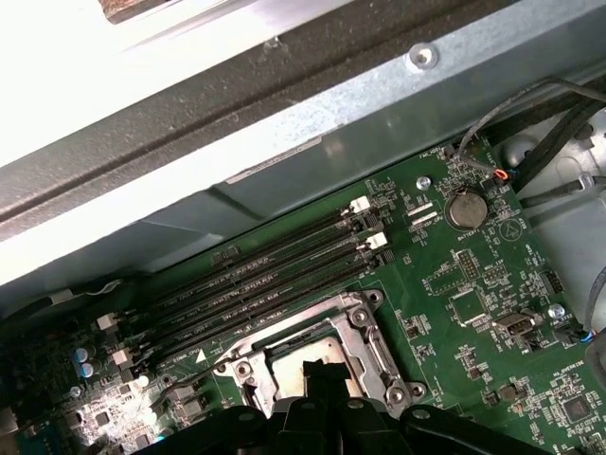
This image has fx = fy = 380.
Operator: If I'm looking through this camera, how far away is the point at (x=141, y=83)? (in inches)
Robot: approx. 9.5 in
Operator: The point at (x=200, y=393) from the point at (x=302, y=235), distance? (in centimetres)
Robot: approx. 10.5 cm
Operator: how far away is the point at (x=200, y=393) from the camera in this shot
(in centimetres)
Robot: approx. 20.8 cm
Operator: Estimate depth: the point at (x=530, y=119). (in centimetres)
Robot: approx. 22.3 cm
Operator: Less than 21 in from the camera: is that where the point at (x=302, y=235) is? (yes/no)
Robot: yes
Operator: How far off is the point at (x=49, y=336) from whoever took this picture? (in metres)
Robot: approx. 0.214 m
